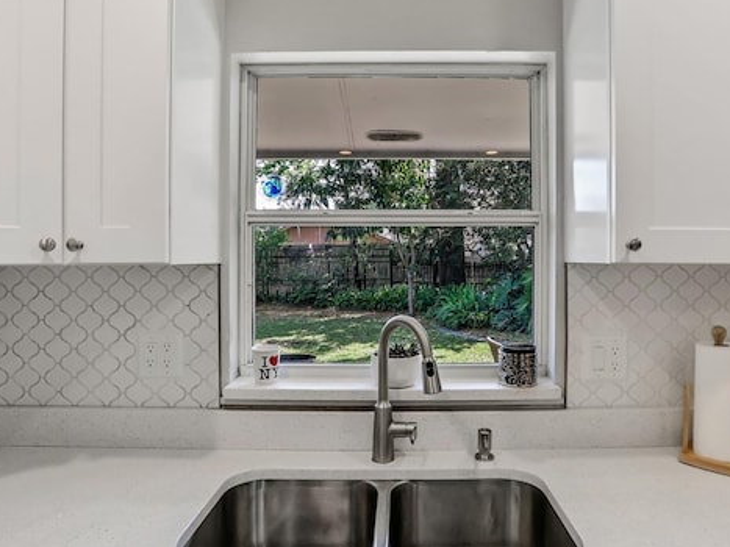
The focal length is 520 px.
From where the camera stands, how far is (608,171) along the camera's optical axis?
1193mm

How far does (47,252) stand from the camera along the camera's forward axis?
4.03 feet

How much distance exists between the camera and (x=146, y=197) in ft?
4.10

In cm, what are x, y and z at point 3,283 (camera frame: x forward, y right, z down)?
(162, -106, 3)

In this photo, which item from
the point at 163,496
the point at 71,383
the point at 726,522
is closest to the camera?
the point at 726,522

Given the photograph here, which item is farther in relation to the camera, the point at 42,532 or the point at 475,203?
the point at 475,203

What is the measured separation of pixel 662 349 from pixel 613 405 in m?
0.22

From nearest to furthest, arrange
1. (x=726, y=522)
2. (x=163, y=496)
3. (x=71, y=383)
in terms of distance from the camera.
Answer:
(x=726, y=522), (x=163, y=496), (x=71, y=383)

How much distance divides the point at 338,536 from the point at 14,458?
920 millimetres

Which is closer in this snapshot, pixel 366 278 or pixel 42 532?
pixel 42 532

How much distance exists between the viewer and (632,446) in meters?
1.48

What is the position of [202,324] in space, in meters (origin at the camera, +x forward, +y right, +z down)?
(1.59, -0.48, 0.15)

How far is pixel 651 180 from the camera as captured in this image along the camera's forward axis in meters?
1.16

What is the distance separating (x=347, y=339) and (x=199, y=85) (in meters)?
0.88

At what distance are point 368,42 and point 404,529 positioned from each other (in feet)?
4.51

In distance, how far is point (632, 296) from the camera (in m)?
1.50

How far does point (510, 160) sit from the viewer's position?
167 centimetres

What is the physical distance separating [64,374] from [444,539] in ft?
3.91

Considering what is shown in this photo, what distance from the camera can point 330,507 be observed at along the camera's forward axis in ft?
4.62

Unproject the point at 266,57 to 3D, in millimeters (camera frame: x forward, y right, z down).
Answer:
(1583, -294, -654)

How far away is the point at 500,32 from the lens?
1.51 metres

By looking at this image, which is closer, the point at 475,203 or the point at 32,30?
the point at 32,30

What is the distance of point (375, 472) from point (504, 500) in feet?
1.15
